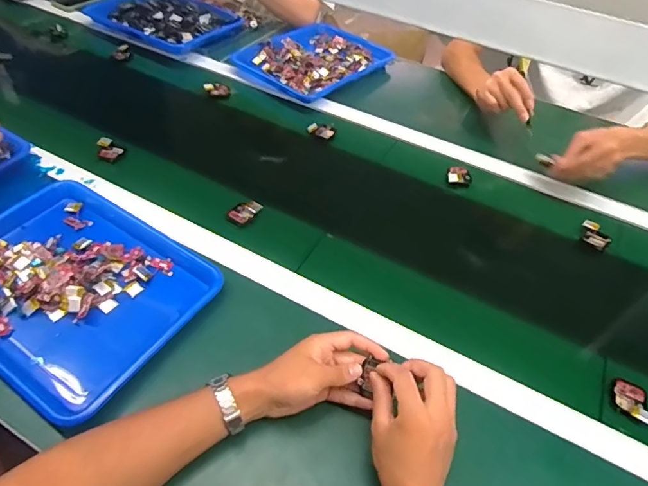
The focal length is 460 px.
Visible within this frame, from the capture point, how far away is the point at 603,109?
1.048 meters

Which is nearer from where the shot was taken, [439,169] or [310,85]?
[439,169]

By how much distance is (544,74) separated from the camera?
104.5 cm

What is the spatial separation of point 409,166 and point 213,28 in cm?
57.3

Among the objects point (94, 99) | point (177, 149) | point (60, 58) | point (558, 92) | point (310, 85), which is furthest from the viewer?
point (177, 149)

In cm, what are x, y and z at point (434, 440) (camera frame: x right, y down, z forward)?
(9.8, 17.5, 40.8)

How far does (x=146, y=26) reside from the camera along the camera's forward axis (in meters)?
1.027

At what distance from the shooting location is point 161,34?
39.17 inches

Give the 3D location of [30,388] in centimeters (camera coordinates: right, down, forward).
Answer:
(-31.9, 15.8, 48.3)

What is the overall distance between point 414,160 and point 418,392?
1.638 ft

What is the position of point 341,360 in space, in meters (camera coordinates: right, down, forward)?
(0.019, 0.128, 0.497)

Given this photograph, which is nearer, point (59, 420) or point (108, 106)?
point (59, 420)

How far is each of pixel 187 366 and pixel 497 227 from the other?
3.069 feet

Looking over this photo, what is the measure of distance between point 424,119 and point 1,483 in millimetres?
885

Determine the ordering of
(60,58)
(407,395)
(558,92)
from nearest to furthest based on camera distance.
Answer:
(407,395)
(558,92)
(60,58)

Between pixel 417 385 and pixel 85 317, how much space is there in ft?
1.307

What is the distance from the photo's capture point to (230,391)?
454 mm

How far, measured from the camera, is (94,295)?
21.90 inches

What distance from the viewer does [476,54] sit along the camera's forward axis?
39.93 inches

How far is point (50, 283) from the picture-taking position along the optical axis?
0.547 meters

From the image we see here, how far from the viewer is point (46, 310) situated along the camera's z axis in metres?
0.542

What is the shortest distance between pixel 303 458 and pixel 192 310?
0.212 meters

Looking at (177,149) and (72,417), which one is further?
(177,149)
